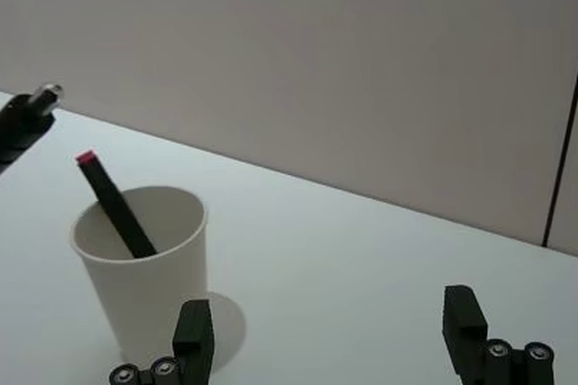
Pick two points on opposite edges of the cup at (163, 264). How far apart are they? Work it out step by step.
Real size ≈ 7.5 cm
Opposite edges: (98, 295), (205, 245)
Apparent size = √((205 - 98)² + (295 - 245)²) = 118 px
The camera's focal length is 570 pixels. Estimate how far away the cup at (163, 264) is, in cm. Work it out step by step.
Depth = focal length · real size / apparent size = 570 · 7.5 / 118 = 36.2 cm
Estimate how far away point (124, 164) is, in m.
0.67
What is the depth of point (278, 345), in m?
0.44
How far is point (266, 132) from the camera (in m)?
0.63
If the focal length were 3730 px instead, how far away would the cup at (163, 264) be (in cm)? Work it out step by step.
Depth = focal length · real size / apparent size = 3730 · 7.5 / 118 = 237.1 cm
